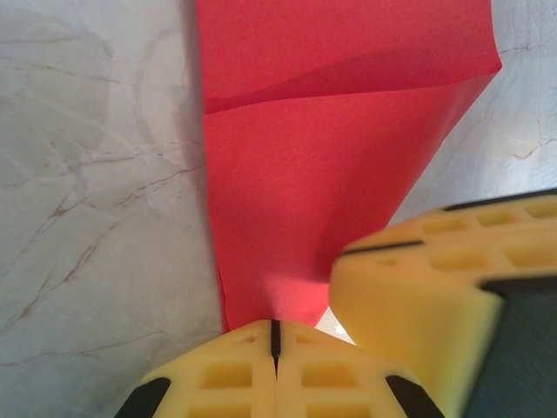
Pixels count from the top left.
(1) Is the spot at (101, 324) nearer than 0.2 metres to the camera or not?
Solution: Yes.
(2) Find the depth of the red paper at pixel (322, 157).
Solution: 0.083 metres from the camera.
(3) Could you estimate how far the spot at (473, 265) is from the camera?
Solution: Depth: 0.069 metres.
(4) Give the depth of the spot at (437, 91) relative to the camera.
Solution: It's roughly 0.104 metres from the lens.
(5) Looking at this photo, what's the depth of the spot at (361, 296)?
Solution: Around 0.076 metres.
